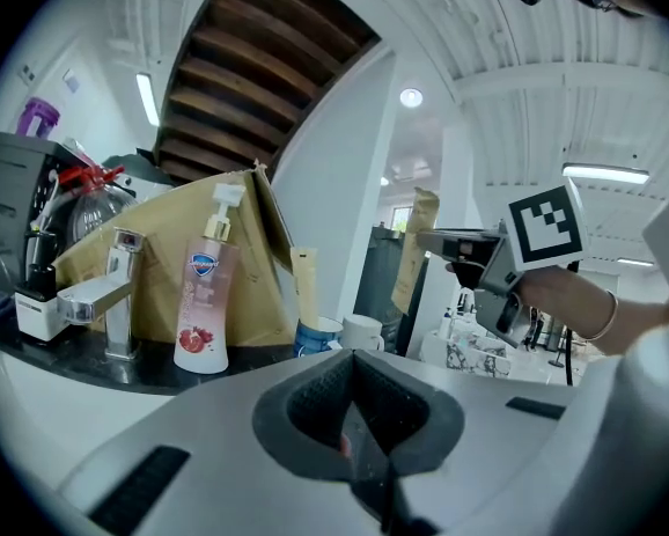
What is the distance between the camera and the spot at (374, 110)?
a: 542 mm
b: 780 mm

b

how far is it the spot at (417, 227) to the spot at (374, 110)
a: 1725 mm
b: 2917 mm
c: 4934 mm
d: 1020 mm

d

Quick one: how much further out is the spot at (267, 136) than the spot at (417, 227)?
a: 587 mm
b: 1130 mm
c: 305 mm

b

Could you estimate how far the spot at (493, 137) is from the camera?
a: 2566 mm
b: 622 mm
c: 1264 mm
d: 307 mm

c

Give me the range from the camera to the spot at (285, 277).
a: 1180 mm
b: 1816 mm
c: 767 mm

a

Estimate the real-world distance between the spot at (493, 137) and the spot at (285, 277).
a: 6447 mm
b: 2706 mm
c: 4176 mm
d: 1753 mm

b

Which is farther from the spot the photo was taken from, the spot at (263, 112) or the spot at (220, 181)?
a: the spot at (220, 181)
b: the spot at (263, 112)

b

If you measured straight from the spot at (220, 181) to the spot at (263, 112) with a ruler, what would you get?
a: 1656 mm
b: 1109 mm
c: 743 mm
d: 498 mm

a

